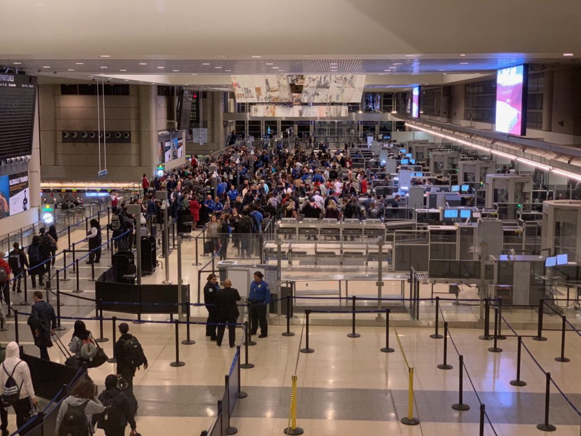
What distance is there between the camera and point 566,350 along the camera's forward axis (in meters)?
11.8

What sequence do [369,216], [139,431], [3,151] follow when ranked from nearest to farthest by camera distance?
[139,431], [3,151], [369,216]

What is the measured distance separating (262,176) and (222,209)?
740 centimetres

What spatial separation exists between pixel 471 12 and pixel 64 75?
1266cm

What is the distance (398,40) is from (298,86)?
16.3m

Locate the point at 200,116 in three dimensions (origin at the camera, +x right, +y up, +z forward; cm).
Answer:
(-507, 571, 4300)

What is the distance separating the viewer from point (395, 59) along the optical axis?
14.2 meters

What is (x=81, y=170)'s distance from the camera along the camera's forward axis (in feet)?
105

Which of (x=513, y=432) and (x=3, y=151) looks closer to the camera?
(x=513, y=432)

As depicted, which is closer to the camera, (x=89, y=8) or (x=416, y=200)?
(x=89, y=8)

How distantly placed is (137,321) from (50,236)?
5.30m

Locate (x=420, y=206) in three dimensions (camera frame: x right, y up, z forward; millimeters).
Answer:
(4074, 366, 24109)

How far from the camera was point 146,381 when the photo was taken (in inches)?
403

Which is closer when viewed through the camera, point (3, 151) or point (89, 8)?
point (89, 8)

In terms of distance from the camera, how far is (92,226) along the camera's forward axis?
17.8 m

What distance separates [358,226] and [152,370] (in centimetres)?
686

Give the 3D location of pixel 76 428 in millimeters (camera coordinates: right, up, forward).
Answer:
(-1970, -1933, 7055)

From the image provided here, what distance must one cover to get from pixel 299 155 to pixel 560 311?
1217 inches

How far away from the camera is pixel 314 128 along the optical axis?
2717 inches

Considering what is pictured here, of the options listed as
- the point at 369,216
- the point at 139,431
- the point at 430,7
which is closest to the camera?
the point at 139,431

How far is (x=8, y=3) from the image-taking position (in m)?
12.7

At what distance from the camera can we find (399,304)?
44.7 feet

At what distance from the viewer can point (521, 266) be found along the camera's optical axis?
13336 millimetres
